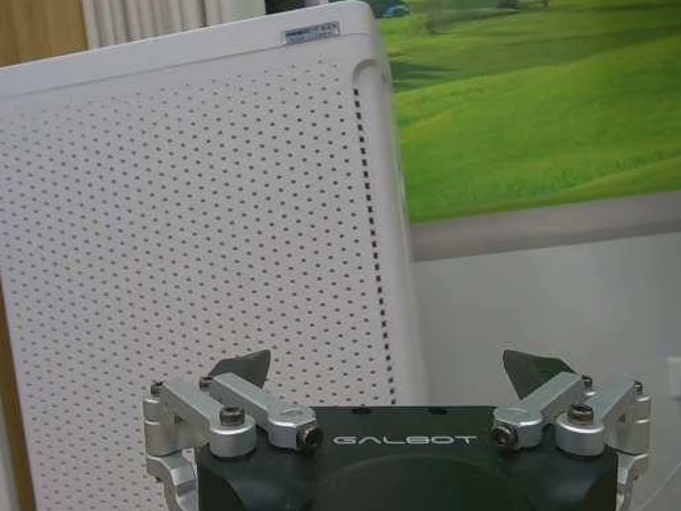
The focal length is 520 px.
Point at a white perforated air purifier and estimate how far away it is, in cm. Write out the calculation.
Position in the image: (196, 200)
Edge pixels: (9, 320), (408, 251)
Span in the image = √((408 - 9)² + (320 - 251)²) = 405 px
Actual span ≈ 55.1 cm
Depth = focal length × actual span / span in the image = 520 × 55.1 / 405 = 70.7 cm
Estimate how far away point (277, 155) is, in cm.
63.1
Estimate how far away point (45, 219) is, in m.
0.69
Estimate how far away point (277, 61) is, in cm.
62.3
